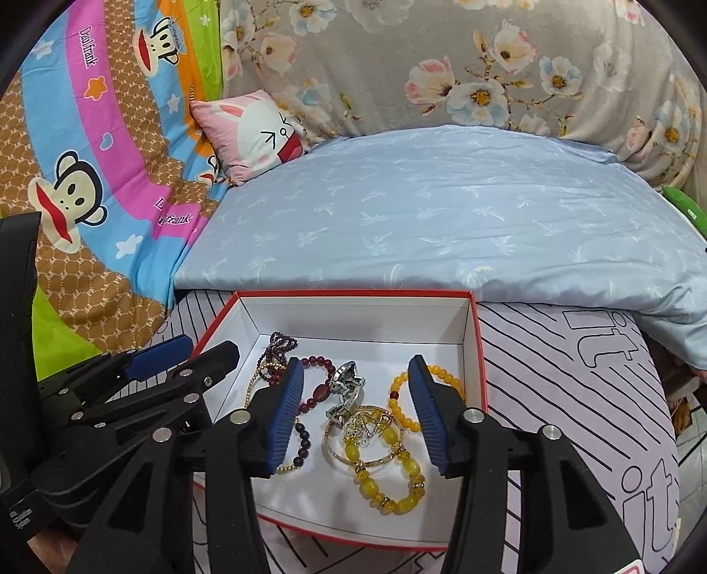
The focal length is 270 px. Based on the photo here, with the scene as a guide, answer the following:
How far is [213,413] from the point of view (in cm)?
22.0

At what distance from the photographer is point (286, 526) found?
10.6 centimetres

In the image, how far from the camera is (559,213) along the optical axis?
0.338m

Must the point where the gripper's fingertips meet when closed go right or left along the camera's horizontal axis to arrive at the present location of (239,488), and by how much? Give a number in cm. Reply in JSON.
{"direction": "left", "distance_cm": 2.8}

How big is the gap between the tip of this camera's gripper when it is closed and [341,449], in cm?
10.0

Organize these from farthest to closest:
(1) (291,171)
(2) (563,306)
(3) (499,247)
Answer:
1. (1) (291,171)
2. (3) (499,247)
3. (2) (563,306)

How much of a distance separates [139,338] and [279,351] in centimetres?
29.0

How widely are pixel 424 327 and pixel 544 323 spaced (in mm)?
133

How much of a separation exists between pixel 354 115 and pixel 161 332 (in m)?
0.922

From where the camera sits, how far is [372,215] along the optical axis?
15.81 inches

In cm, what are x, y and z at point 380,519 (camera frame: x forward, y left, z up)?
(13.9, -1.7, -15.1)

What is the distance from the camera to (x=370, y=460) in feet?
0.574

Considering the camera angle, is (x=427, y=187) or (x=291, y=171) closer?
(x=427, y=187)

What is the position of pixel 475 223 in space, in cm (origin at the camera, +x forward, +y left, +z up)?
(33.8, -16.4, 10.0)

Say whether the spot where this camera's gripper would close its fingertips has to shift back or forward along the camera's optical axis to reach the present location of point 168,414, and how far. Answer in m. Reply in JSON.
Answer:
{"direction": "back", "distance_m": 0.056}

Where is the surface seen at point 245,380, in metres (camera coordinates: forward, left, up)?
(0.253, 0.112, -0.085)

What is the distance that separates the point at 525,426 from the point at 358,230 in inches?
12.24

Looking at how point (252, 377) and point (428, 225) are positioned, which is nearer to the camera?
point (252, 377)

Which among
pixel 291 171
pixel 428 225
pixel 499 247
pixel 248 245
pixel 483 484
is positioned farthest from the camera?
pixel 291 171

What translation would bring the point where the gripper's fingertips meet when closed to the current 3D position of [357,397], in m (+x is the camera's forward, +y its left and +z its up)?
(0.080, -0.001, -0.044)

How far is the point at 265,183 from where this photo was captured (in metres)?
0.676

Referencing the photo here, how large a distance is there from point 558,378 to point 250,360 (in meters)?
0.305

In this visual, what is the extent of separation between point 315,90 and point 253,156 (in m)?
0.355

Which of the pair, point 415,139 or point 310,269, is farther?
point 415,139

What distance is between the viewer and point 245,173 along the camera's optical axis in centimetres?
74.0

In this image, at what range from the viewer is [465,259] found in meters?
0.280

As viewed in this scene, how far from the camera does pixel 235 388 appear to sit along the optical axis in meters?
0.247
